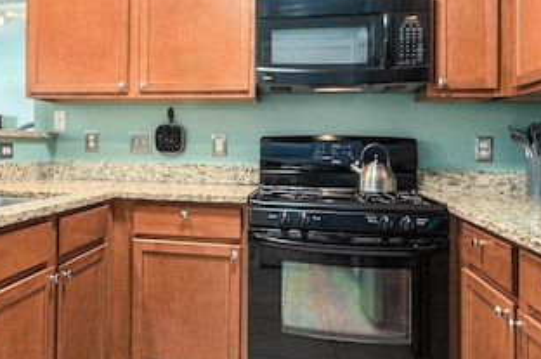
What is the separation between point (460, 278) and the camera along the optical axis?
2.00 metres

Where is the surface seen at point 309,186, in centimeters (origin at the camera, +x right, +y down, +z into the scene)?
(17, 3, 252)

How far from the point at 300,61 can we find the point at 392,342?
116 centimetres

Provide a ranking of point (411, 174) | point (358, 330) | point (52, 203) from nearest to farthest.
point (52, 203), point (358, 330), point (411, 174)

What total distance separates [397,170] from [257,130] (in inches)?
27.0

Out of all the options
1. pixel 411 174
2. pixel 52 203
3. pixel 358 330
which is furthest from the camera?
pixel 411 174

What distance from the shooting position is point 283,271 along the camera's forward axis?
2.01 metres

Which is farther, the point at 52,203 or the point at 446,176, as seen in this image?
the point at 446,176

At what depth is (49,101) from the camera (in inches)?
99.1

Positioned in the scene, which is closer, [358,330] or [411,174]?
[358,330]

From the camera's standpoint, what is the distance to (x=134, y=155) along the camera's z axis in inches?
104

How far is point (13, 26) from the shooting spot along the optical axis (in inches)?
228

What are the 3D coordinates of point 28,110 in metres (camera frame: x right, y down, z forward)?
(-3.12, -0.90, 6.03)

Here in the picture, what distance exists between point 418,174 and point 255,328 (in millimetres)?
1121

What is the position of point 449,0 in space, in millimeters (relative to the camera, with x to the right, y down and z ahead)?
(717, -746, 2263)

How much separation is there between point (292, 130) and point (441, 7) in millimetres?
830

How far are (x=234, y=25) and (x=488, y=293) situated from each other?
1433mm

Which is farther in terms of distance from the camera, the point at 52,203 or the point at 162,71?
the point at 162,71

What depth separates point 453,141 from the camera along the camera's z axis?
8.57 feet

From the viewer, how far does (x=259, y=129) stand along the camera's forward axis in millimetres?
2613

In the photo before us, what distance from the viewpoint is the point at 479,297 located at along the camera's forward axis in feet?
5.93

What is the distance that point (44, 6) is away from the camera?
7.49ft

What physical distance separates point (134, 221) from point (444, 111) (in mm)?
1559
